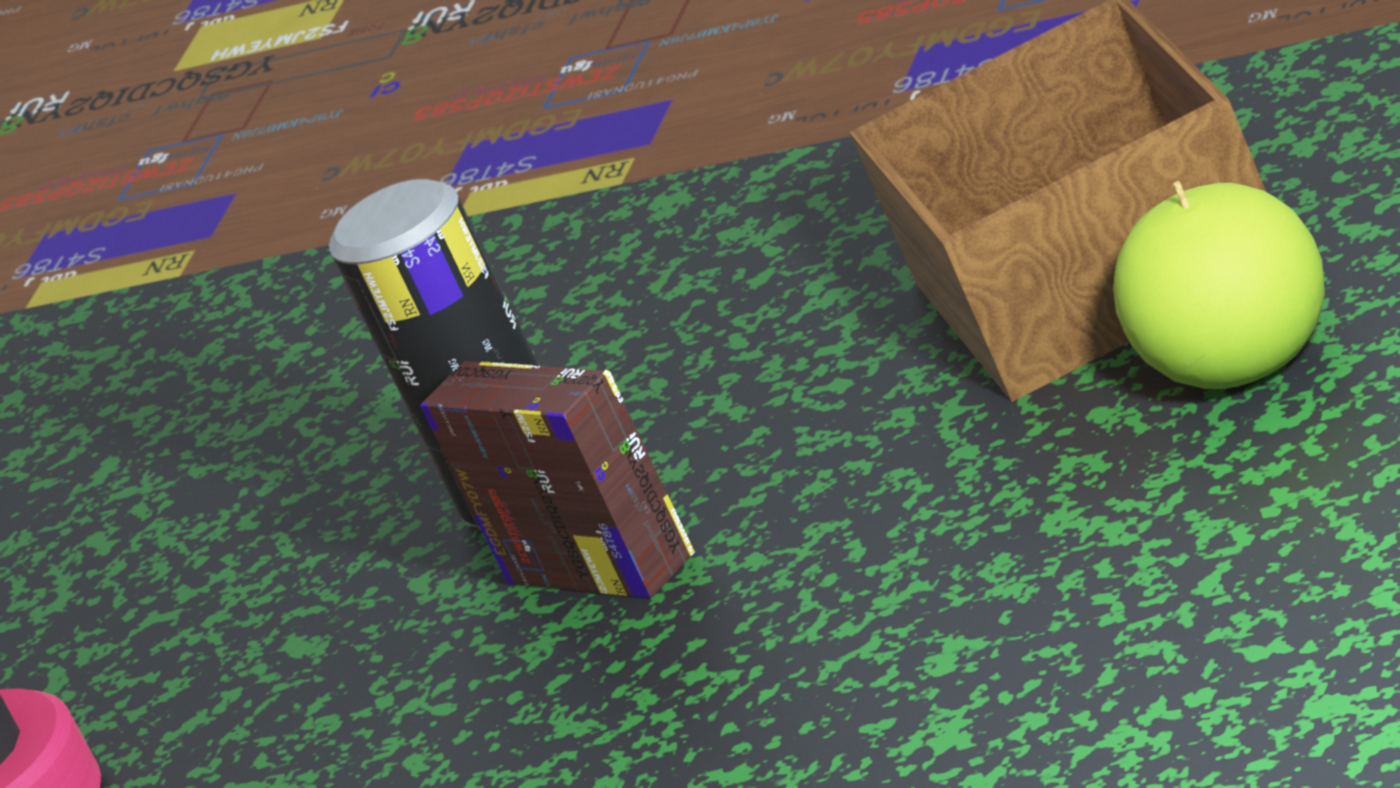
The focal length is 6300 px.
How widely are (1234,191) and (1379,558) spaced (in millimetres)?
178

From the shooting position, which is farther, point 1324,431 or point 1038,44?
point 1038,44

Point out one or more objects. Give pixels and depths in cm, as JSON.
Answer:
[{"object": "box", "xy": [558, 478], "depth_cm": 233.2}]

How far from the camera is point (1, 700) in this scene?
2.365m

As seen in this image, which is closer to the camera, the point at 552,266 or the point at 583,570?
the point at 583,570

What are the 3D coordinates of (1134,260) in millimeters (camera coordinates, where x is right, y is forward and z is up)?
(158, 2284, 48)

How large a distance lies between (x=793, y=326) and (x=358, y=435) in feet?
0.630

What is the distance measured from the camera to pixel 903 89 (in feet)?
14.179

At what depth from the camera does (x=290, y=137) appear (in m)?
4.647

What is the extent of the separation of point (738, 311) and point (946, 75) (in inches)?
71.68

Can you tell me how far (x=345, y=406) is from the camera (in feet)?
8.442

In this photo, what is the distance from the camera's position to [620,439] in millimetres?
2328

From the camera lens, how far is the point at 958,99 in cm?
244.0

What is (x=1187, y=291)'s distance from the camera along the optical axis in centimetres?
226.7

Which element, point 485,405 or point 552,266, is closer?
point 485,405

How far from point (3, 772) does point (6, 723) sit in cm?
2.1

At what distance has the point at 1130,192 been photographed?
92.25 inches

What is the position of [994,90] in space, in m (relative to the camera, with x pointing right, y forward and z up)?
(0.114, 2.443, 0.118)
